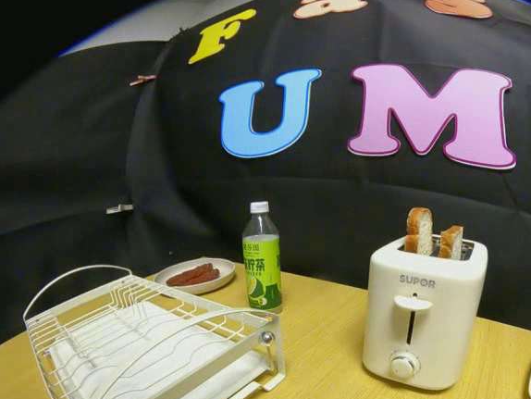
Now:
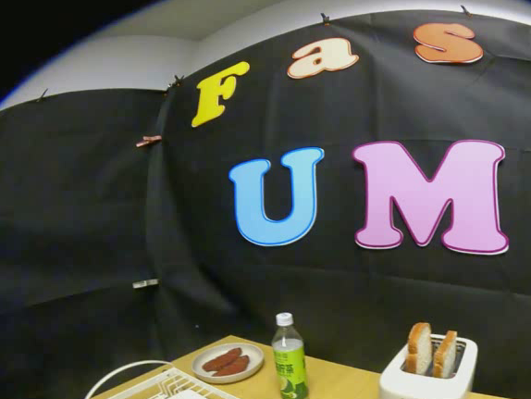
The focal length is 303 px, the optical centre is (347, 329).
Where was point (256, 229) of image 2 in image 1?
[241, 141]
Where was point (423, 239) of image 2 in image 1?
[422, 148]
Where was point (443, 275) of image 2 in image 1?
[444, 187]
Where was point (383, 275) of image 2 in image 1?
[376, 183]
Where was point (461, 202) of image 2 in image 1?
[465, 118]
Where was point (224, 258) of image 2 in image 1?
[204, 178]
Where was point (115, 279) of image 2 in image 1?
[89, 205]
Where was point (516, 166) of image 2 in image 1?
[523, 96]
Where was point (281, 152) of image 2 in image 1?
[277, 74]
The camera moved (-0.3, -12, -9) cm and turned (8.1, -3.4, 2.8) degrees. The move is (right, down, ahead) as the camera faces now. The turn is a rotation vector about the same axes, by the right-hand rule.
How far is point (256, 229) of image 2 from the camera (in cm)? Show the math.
Same point in image 1: (241, 141)
Lens distortion: too large to triangulate
Depth ≈ 76.8 cm
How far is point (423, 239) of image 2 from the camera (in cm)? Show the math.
Same point in image 1: (422, 148)
Lens distortion: too large to triangulate
Depth ≈ 61.5 cm
